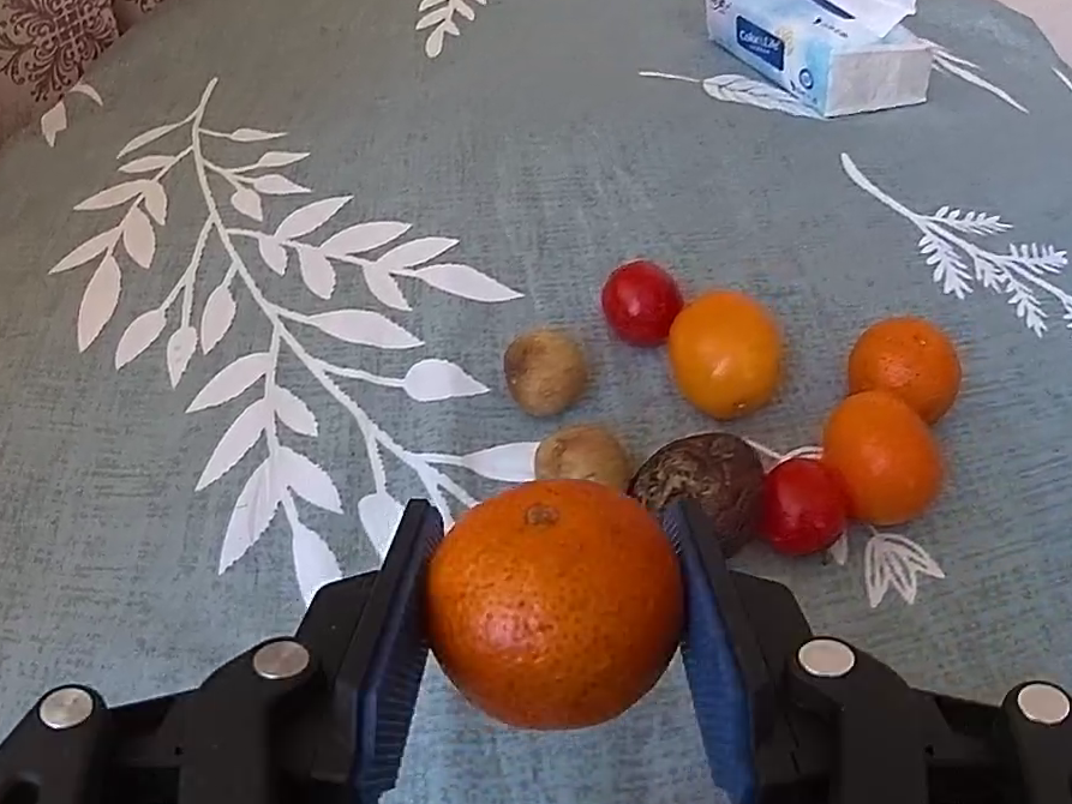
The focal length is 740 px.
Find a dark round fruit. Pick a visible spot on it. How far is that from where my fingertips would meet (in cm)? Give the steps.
Where the fingertips would meet: at (551, 523), depth ≈ 13.1 cm
Dark round fruit: at (711, 467), depth ≈ 19.1 cm
Ahead = object depth − fingertip depth = 19.1 − 13.1 = 6.0 cm
Right of the fingertips ≈ 4.2 cm
Down from the fingertips ≈ 0.1 cm
Distance = √(ahead² + right² + down²) = √(6.0² + 4.2² + 0.1²) = 7.3 cm
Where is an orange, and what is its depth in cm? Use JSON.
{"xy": [557, 580], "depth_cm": 9.0}
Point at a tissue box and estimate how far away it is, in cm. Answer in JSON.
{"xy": [790, 34], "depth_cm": 37.9}
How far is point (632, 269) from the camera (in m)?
0.256
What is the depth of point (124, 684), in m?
0.159
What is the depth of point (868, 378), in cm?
22.5
